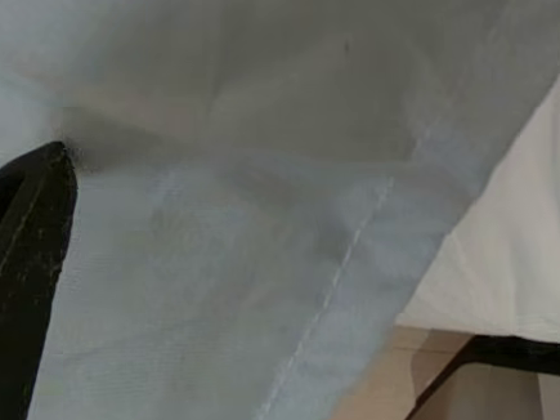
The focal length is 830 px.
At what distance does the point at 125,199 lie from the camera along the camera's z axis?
141mm

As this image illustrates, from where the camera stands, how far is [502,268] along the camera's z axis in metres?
0.264

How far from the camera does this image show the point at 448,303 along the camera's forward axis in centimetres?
29.1

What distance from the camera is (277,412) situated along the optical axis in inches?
6.98

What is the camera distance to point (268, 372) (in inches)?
6.65

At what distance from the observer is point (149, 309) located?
15.3 centimetres

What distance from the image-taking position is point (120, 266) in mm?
147

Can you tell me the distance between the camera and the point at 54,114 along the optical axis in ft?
0.435

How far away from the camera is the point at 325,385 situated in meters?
0.171
